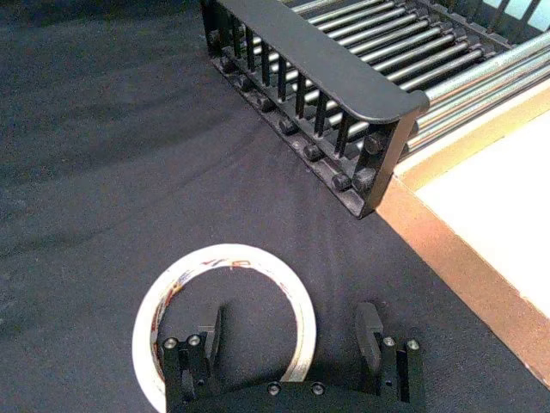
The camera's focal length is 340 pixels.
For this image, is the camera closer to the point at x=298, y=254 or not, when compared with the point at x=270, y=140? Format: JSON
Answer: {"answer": true}
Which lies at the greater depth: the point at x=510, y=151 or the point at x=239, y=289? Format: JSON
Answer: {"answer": "point at x=510, y=151"}
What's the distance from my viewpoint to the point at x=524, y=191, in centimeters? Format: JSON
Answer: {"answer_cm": 23.1}
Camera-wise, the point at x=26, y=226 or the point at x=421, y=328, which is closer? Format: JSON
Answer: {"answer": "point at x=421, y=328"}
